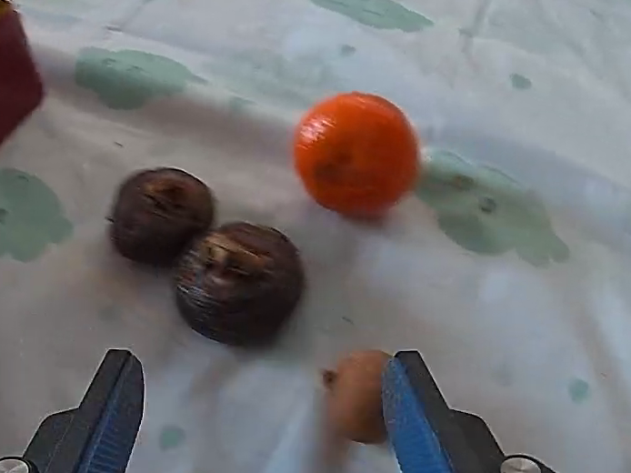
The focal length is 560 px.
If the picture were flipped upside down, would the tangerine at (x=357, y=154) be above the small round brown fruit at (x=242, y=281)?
no
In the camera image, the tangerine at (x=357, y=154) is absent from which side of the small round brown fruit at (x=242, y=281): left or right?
left
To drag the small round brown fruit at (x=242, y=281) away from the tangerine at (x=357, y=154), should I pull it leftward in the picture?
yes
